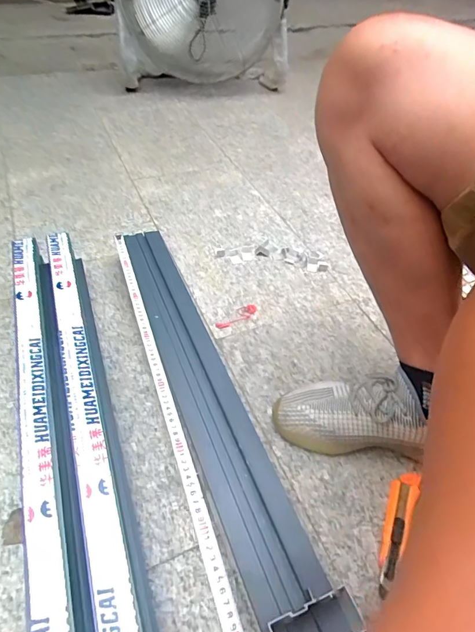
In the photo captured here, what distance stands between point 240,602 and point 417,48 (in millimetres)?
602

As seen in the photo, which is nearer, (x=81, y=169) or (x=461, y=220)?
(x=461, y=220)

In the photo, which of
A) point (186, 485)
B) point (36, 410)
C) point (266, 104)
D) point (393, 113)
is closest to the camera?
point (393, 113)

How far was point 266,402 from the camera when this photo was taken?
660 mm

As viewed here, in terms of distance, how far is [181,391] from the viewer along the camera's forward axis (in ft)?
1.89

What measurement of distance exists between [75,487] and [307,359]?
41.6 cm

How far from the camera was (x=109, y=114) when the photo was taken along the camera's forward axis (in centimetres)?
147.7

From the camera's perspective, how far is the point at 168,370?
598 millimetres

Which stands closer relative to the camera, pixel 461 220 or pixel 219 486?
pixel 461 220

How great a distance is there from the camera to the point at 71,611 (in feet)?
1.28

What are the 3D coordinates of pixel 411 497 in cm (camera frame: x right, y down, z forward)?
(23.1, 24.1, 55.1)

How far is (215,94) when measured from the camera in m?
1.63

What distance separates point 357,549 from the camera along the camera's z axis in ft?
1.69

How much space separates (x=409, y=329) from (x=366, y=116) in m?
0.25

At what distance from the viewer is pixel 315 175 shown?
1.19 m

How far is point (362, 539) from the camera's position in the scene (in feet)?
1.72

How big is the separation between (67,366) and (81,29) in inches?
88.82

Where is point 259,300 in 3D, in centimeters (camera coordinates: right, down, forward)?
(4.3, -3.0, 82.2)

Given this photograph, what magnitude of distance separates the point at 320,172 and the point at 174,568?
1.06m

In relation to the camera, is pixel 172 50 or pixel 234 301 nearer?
pixel 234 301

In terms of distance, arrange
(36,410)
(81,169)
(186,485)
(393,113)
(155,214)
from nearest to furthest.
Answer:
(393,113)
(186,485)
(36,410)
(155,214)
(81,169)

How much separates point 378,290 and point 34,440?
0.46 metres

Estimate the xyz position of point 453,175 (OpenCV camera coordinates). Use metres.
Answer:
(0.213, -0.138, 0.411)
